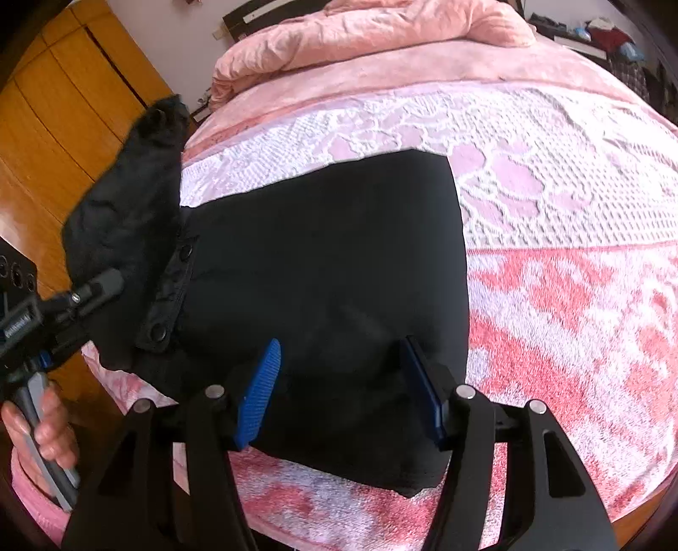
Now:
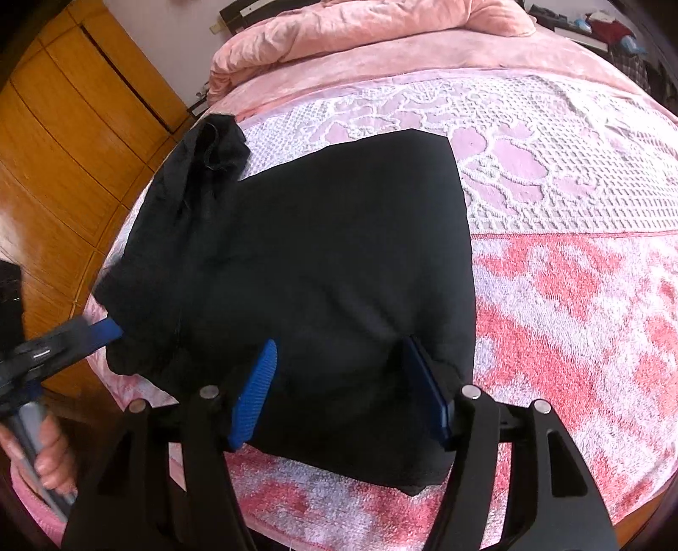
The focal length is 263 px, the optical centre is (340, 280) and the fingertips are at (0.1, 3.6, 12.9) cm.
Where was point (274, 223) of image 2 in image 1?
[282, 236]
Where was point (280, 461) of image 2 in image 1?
[285, 465]
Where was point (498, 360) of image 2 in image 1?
[492, 369]
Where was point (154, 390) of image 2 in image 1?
[157, 394]
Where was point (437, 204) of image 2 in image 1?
[436, 221]
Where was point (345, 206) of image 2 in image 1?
[350, 222]
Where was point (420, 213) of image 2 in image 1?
[420, 230]
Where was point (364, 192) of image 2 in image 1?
[367, 209]
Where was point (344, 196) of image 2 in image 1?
[348, 212]
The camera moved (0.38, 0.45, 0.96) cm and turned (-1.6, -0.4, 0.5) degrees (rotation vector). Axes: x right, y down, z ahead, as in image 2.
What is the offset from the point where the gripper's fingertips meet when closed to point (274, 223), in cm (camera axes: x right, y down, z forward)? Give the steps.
In image 1: (282, 236)
Lens distortion: small
Corrected for the turn = (282, 236) rotated by (1.6, 0.4, -0.5) degrees = (283, 229)
Shift in x = 283 - 274 = 9 px, too small to triangulate
Depth ≈ 16.2 cm
Right of the camera ≈ -4.3 cm
Down from the camera ≈ -3.7 cm
Offset = (right, down, depth) - fingertips = (-4.3, -3.7, 16.2) - (0.1, 3.6, 12.9) = (-4.4, -7.3, 3.3) cm
Would the fingertips close on that exact spot? no
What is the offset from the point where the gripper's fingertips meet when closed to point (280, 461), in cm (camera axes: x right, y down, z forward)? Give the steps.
In image 1: (285, 465)
Lens distortion: too large to triangulate
Depth ≈ 14.0 cm
Right of the camera ≈ -4.0 cm
Down from the camera ≈ 12.0 cm
Offset = (right, down, depth) - fingertips = (-4.0, 12.0, 14.0) - (0.1, 3.6, 12.9) = (-4.1, 8.4, 1.1) cm
Would the fingertips close on that exact spot? no
